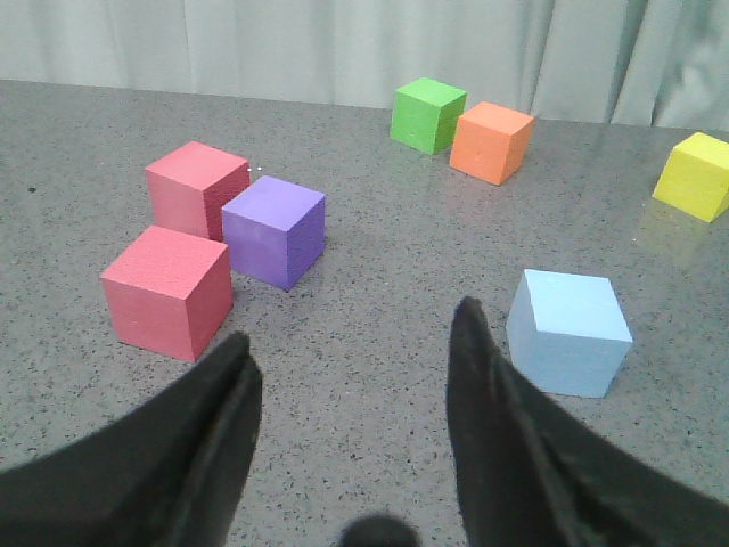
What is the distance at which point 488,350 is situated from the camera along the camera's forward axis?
103 mm

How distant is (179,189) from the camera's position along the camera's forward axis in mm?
455

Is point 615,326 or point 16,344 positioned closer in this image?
point 615,326

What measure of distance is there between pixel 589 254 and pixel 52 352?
44.2 cm

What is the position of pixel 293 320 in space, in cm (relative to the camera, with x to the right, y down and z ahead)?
(-5.5, 5.5, 42.2)

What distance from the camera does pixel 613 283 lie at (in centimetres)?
48.3

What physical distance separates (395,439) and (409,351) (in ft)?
0.241

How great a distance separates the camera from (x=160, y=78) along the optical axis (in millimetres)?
727

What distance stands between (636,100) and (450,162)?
0.290m

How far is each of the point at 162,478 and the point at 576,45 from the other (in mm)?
724

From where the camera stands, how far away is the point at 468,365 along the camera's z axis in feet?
0.355

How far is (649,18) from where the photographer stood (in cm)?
66.0

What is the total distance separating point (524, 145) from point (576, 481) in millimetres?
576

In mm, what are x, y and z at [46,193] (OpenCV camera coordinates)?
(-302, -52, 533)

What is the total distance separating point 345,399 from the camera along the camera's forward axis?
0.369m

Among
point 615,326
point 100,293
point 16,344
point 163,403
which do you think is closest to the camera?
point 163,403

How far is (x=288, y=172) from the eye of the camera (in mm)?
592

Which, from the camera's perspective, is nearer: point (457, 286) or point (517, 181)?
point (457, 286)

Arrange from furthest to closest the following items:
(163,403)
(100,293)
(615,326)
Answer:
1. (100,293)
2. (615,326)
3. (163,403)

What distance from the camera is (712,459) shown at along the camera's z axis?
0.352 m

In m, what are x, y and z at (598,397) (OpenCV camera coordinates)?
(0.159, 0.102, 0.384)

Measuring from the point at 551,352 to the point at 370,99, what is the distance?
0.472 metres

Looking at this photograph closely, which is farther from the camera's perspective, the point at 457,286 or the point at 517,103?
the point at 517,103
